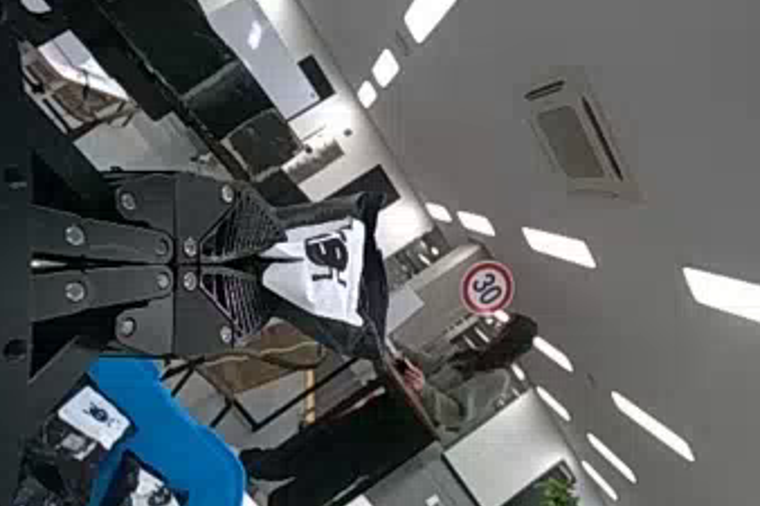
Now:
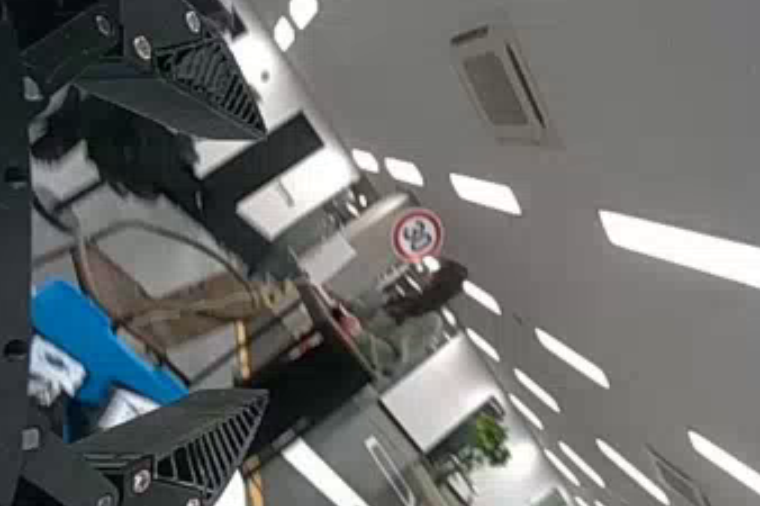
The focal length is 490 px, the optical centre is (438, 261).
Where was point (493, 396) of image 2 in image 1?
[563, 461]
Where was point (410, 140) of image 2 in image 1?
[483, 195]
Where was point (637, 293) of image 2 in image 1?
[728, 358]
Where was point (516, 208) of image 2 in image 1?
[590, 261]
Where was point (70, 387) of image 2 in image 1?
[108, 440]
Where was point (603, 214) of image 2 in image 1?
[688, 272]
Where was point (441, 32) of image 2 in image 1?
[513, 87]
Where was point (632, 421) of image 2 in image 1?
[725, 504]
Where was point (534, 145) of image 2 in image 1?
[611, 197]
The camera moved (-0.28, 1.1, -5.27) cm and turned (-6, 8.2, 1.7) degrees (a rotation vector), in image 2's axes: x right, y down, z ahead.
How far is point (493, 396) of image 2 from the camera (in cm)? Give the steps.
In image 1: (563, 461)
Lens distortion: small
Corrected for the turn = (563, 461) rotated by (6, -8.2, -1.7) degrees = (492, 397)
Parallax in x = 492 - 493 = -1 px, too small to triangulate
Estimated depth ≈ 918.6 cm
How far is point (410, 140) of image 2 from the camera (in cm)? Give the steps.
In image 1: (483, 195)
Lens distortion: small
Corrected for the turn = (483, 195) rotated by (6, -8.2, -1.7) degrees = (410, 142)
Parallax in y = 142 - 140 = 2 px, too small to triangulate
Estimated depth ≈ 547.8 cm
